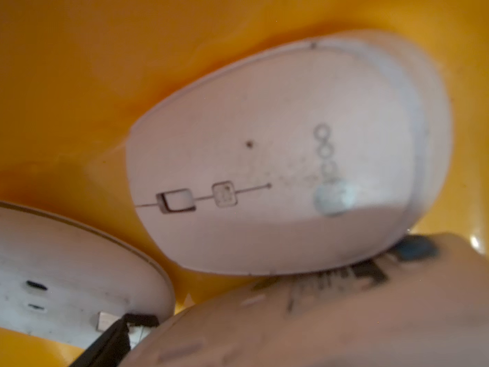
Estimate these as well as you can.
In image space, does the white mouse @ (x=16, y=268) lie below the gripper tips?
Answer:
no
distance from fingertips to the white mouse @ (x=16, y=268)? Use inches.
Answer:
3 in
